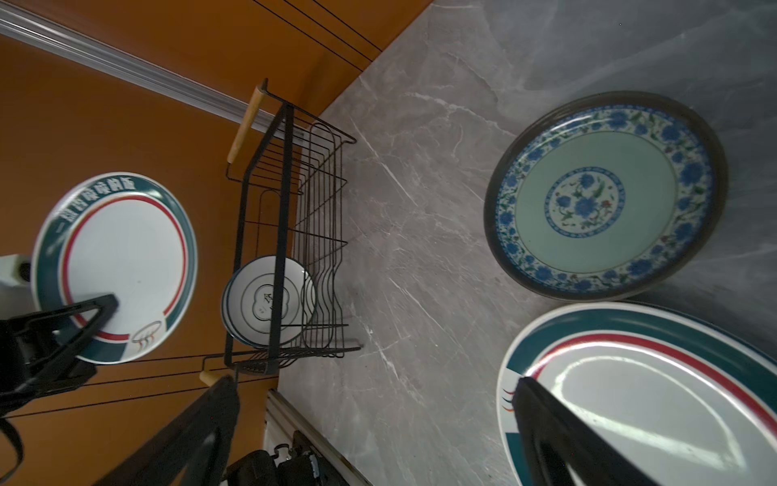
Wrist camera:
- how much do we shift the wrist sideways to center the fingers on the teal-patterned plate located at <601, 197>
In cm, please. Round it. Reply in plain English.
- Roughly 17 centimeters to the right for the teal-patterned plate located at <601, 197>.
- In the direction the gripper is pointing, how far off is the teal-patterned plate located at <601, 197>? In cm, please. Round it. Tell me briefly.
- The teal-patterned plate located at <601, 197>: 13 centimeters.
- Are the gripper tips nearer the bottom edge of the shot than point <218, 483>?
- No.
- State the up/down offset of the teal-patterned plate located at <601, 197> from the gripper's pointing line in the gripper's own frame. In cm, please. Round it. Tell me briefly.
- You need 2 centimeters up.
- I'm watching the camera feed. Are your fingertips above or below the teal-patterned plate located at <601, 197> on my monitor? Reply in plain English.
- The fingertips appear below the teal-patterned plate located at <601, 197> in the picture.
